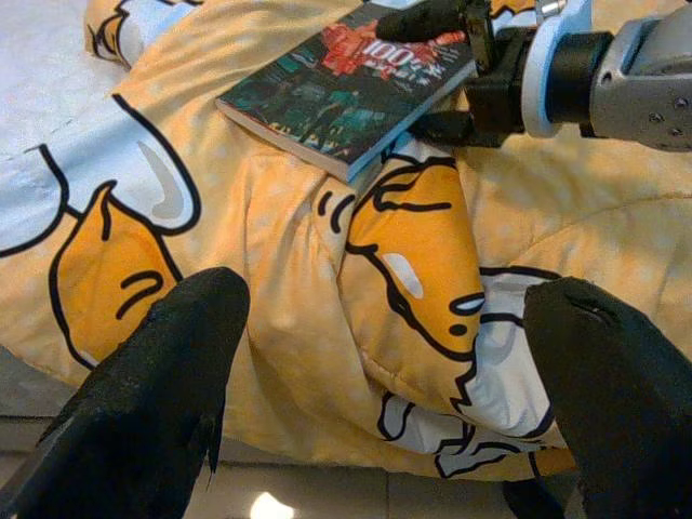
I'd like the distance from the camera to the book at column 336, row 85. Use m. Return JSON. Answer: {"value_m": 0.353}
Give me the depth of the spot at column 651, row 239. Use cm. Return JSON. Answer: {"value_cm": 29.8}
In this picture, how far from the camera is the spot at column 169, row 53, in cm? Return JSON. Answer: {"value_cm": 37.1}
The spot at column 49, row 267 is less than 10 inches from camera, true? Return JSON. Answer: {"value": false}
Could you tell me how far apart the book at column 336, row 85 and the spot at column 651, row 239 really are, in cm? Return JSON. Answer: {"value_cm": 25.6}
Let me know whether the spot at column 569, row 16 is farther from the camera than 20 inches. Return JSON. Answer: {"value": false}
